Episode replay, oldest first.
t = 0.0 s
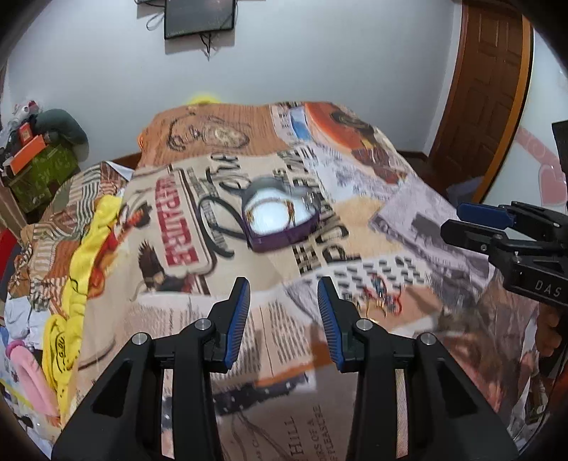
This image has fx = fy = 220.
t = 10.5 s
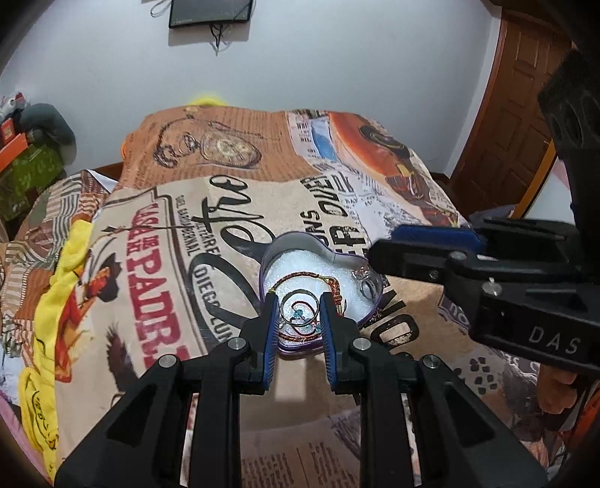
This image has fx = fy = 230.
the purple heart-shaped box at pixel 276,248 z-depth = 19 cm
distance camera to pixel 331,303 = 11 cm
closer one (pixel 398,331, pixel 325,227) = Pixel 398,331
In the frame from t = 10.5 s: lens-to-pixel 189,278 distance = 19 cm
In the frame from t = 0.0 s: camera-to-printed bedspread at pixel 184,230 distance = 26 cm
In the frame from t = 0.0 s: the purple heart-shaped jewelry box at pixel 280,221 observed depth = 26 cm
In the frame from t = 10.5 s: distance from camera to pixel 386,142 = 58 cm
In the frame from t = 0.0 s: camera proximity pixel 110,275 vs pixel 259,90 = Pixel 110,275
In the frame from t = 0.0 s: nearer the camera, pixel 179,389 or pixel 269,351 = Pixel 179,389
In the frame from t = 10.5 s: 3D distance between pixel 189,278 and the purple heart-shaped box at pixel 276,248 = 8 cm
